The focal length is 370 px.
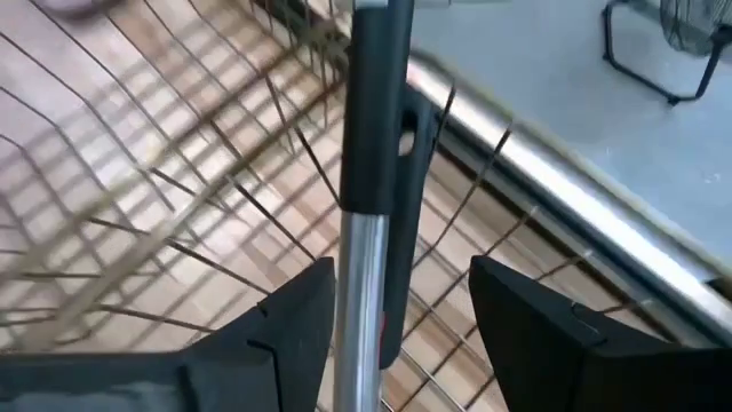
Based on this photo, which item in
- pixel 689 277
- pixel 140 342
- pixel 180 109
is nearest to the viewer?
pixel 689 277

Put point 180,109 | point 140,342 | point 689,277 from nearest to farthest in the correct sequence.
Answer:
point 689,277, point 140,342, point 180,109

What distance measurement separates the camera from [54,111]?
28.7 centimetres

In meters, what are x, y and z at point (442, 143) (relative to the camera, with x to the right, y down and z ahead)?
(0.047, -0.042, 0.250)

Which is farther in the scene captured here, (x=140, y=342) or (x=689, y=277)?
(x=140, y=342)

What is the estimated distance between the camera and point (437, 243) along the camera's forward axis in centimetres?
23.4

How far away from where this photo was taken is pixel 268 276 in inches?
9.26

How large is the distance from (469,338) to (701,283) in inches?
5.01

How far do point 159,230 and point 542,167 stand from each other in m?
0.25

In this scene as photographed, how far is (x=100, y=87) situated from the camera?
293 millimetres

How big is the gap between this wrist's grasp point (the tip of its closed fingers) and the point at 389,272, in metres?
0.03

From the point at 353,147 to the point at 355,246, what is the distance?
0.03 metres

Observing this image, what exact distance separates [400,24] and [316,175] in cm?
15.5

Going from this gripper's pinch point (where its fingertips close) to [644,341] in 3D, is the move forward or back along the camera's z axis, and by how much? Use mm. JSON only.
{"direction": "back", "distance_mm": 50}

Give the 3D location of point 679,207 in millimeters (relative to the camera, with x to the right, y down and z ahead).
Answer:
(850, 4, 1015)

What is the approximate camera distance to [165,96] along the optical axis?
0.29 meters

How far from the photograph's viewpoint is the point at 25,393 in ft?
0.12

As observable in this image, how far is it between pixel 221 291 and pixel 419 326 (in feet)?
0.41

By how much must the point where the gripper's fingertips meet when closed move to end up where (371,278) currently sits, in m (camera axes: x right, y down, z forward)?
(-0.011, 0.005, 0.013)

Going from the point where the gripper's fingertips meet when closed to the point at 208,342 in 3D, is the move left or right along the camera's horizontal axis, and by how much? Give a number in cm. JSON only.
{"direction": "left", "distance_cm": 3.7}

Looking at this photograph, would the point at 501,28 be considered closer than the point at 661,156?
No

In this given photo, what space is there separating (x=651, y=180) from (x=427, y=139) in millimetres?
1191

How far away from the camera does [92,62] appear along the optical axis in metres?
0.30

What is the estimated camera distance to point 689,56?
3.775 feet

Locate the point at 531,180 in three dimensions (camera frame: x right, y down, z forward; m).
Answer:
(0.097, -0.016, 0.227)

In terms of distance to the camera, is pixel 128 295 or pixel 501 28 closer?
pixel 128 295

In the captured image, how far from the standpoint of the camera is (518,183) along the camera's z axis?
9.10 inches
